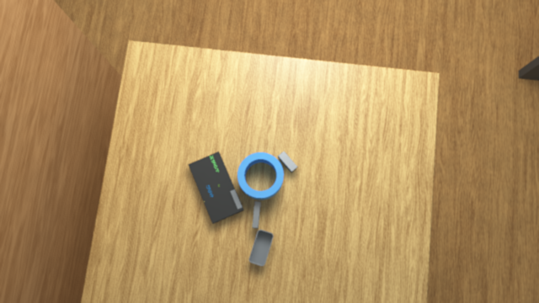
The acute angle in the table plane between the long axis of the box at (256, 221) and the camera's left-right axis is 85°.
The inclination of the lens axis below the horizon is 79°.
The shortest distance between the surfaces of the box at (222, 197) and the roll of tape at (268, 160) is 15 millimeters.
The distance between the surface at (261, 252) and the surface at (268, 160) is 218 millimeters.
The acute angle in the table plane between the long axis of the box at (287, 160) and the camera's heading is 38°.
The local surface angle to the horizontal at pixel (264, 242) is 0°.
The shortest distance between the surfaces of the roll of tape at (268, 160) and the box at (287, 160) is 10 millimeters.
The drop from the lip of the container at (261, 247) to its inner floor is 19 millimeters.
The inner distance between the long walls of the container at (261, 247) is 36 millimeters.
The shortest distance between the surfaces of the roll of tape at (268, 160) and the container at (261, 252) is 71 millimeters.
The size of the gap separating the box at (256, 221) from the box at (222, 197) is 24 millimeters.
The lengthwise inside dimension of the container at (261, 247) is 76 millimeters.
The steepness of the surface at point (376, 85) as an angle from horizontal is 0°.
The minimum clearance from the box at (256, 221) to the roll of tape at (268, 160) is 7 millimeters.
